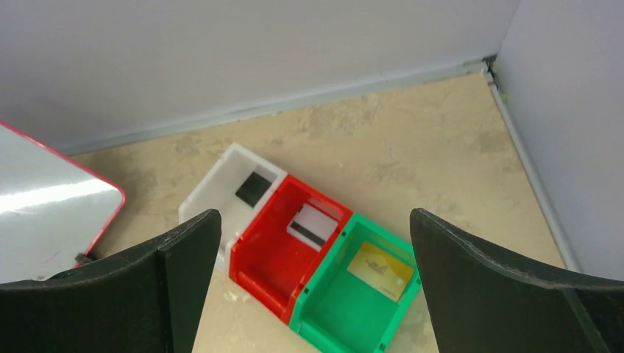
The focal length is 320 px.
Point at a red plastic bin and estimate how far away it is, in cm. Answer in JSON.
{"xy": [274, 261], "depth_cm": 51.5}
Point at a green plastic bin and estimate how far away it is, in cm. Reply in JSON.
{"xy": [347, 318], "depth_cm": 45.9}
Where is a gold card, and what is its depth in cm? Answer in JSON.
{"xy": [375, 266], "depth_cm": 47.9}
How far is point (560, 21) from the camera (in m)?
0.406
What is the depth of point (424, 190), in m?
0.519
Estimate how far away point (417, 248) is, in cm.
14.1
